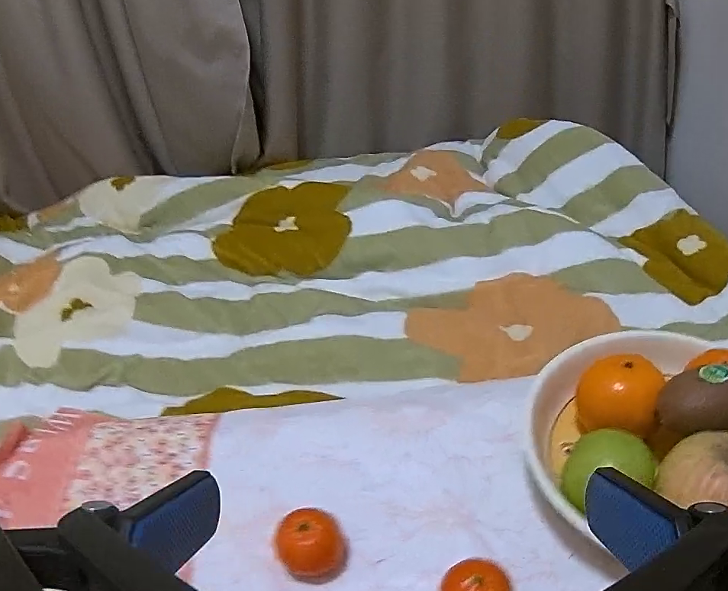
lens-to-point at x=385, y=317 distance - 30.7 inches
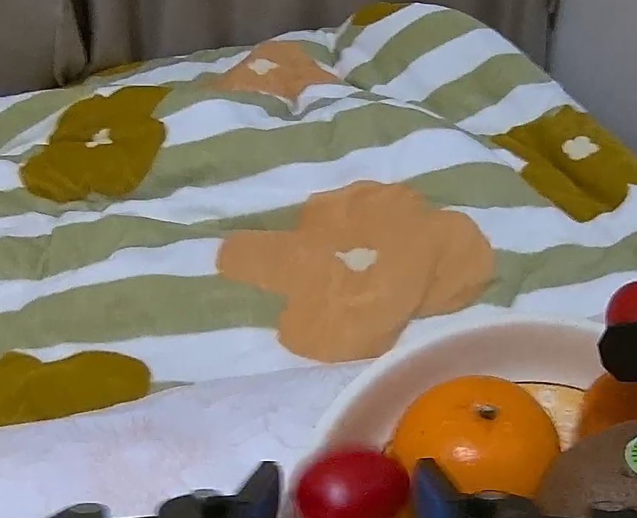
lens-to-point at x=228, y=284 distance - 21.4 inches
